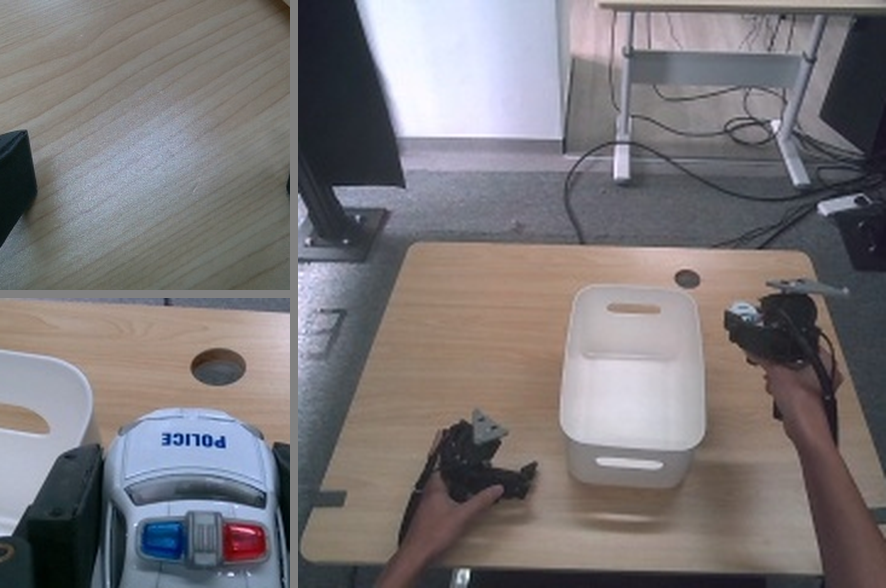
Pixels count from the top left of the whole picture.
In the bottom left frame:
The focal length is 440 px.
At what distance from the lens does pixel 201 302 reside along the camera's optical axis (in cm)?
150.3

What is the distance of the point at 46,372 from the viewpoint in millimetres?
206

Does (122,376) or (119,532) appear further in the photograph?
(122,376)

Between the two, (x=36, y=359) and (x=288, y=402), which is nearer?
(x=36, y=359)

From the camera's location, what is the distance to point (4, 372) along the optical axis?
0.22 m

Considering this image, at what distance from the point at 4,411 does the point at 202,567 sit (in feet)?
1.15

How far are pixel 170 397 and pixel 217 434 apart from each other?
289 millimetres

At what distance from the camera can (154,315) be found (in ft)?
1.50

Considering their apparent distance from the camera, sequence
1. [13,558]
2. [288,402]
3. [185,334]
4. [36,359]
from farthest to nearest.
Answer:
[185,334], [288,402], [36,359], [13,558]

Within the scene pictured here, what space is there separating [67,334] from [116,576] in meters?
0.40

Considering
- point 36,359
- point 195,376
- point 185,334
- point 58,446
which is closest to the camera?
point 36,359

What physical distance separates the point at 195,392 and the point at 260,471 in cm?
29.5

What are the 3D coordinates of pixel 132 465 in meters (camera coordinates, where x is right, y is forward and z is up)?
(-0.002, 0.090, -0.005)

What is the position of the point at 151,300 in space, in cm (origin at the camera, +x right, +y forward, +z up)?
(2.2, 154.8, 50.2)

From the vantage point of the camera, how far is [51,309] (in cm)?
48.6

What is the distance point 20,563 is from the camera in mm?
66

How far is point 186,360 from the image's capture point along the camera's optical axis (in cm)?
40.7

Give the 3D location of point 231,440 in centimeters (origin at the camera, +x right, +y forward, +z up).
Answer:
(1.9, 9.4, 0.0)

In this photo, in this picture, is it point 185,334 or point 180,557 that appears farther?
point 185,334

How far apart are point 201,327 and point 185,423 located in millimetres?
360

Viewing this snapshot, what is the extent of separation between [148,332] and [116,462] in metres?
0.37

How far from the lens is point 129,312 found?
464 millimetres

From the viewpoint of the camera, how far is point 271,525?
0.08 meters
